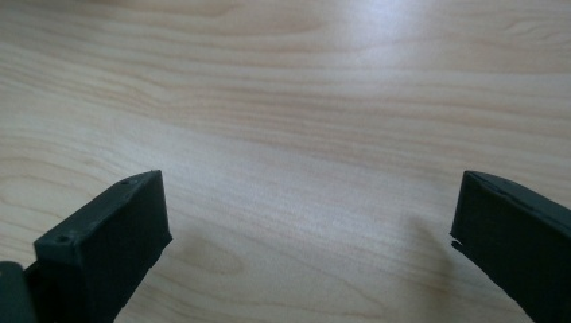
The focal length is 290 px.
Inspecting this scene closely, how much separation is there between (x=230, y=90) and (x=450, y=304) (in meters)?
0.119

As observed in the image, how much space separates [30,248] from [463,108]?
0.180 meters

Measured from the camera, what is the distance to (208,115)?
129mm

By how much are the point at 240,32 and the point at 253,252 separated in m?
0.113

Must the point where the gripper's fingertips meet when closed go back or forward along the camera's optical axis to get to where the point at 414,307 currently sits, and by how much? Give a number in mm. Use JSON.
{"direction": "back", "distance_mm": 20}

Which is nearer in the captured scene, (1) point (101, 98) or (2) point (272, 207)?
(2) point (272, 207)

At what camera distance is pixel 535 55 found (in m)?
0.144

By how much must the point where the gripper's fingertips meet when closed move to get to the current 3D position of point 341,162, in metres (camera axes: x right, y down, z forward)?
(0.014, -0.006, 0.005)

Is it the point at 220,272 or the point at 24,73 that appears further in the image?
the point at 24,73

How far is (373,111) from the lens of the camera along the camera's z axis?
129 millimetres

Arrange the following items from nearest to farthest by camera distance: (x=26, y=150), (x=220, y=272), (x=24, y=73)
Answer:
1. (x=220, y=272)
2. (x=26, y=150)
3. (x=24, y=73)

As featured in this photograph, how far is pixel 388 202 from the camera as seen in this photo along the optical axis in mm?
109

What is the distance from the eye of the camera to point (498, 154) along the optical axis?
4.66 inches

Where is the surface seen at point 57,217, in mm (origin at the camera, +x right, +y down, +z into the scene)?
(-85, 21, 108)

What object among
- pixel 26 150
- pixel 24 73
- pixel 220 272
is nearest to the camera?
pixel 220 272

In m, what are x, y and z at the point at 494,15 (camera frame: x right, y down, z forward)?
(0.114, -0.080, 0.158)

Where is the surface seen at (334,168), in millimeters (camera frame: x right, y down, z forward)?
(20, 3, 116)

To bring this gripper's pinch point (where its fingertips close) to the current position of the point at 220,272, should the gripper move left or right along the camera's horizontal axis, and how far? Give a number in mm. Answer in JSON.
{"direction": "left", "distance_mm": 31}

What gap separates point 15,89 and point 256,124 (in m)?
0.117

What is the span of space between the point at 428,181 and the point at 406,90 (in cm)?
4.5

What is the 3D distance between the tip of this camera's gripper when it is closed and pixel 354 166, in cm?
2.0

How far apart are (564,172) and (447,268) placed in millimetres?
65

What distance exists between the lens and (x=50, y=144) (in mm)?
123

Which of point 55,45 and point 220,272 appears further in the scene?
point 55,45

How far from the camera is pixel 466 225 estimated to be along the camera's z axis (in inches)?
3.15

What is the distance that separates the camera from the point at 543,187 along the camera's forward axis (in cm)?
11.1

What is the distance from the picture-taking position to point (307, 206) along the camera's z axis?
109 mm
